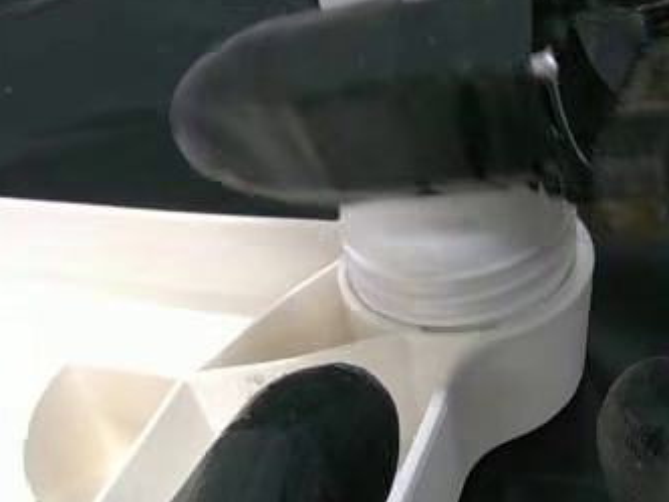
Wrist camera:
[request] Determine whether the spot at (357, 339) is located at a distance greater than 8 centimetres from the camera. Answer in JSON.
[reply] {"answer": true}
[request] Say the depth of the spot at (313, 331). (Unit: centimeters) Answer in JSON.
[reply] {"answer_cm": 19.4}
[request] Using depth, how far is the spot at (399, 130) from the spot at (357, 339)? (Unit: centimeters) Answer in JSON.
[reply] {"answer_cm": 8.7}
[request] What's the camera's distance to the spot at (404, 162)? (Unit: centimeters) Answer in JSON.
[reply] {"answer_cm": 11.8}
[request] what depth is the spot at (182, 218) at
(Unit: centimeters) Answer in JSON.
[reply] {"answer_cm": 22.2}
